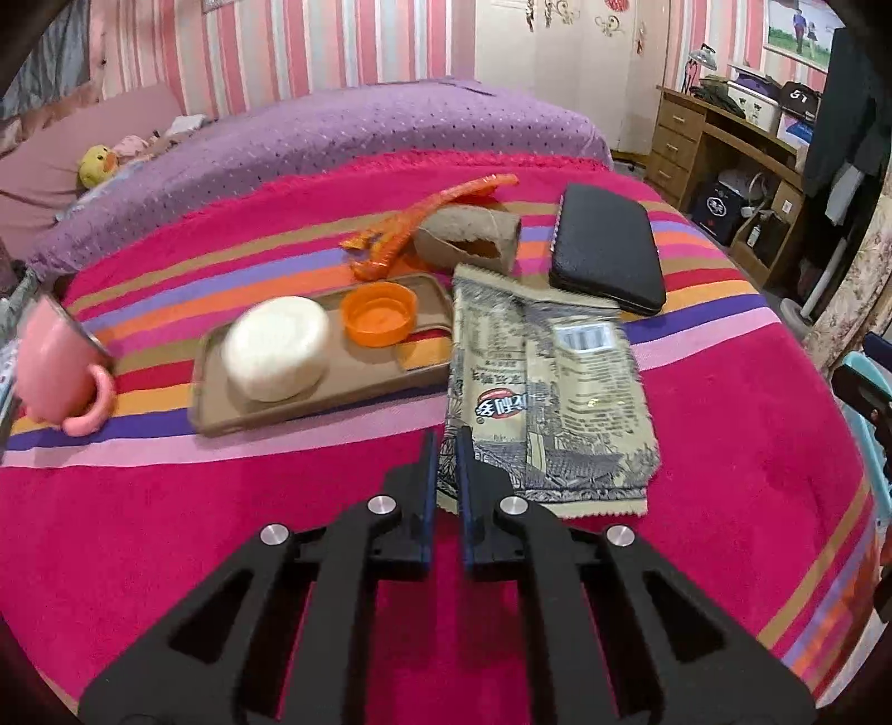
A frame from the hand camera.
What depth would a depth sensor at the camera report for the brown tray? Tell me briefly.

Close to 145 millimeters.

Is the orange cap more than 51 millimeters wide, edge to edge?

nope

Checking: how far is the orange strip seen at (398, 238) from the grey-and-tan printed snack wrapper seen at (552, 390)? Tell me briefly.

Approximately 118 millimeters.

Compare the depth of the grey-and-tan printed snack wrapper and the cardboard tube. Which is farther? Tell me briefly.

It would be the cardboard tube.

How far would I have to move to get from the striped pink blanket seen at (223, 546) to the orange cap seen at (378, 312) in a straight line? Tell me briefly.

My estimate is 138 millimeters.

